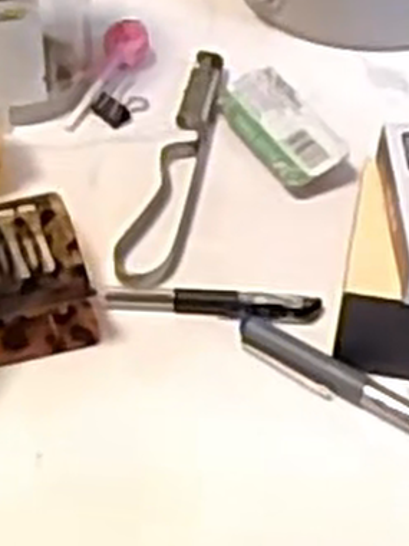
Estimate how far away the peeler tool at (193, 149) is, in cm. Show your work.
Edges: (223, 58), (126, 286)
Physical size across the view ~ 12.0 cm
Apparent size = sqrt((223 - 126)**2 + (286 - 58)**2) = 248 px
Focal length ~ 1150 px
Distance from the camera = focal length * physical size / apparent size = 1150 * 12.0 / 248 = 55.6 cm
